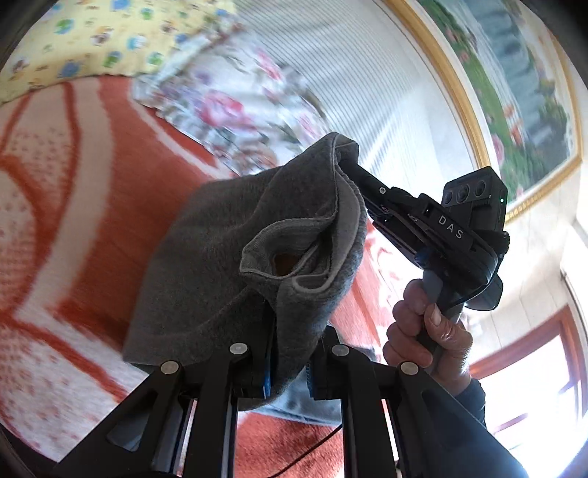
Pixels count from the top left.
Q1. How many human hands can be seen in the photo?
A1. One hand

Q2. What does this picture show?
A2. A gripper holds up a grey cloth over a bed with a patterned cover, while a hand grips a black handheld device marked AUBO on the right.

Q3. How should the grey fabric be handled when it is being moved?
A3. Pinch it gently by a fold and lift it slowly so it doesn't snag or drag.

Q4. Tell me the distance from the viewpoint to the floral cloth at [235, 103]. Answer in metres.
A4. 0.326 m

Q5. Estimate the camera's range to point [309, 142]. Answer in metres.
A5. 0.443 m

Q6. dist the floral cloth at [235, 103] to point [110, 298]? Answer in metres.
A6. 0.349 m

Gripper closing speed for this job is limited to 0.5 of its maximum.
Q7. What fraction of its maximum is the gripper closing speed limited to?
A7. 0.5 of maximum

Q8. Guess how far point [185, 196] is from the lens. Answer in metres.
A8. 0.277 m

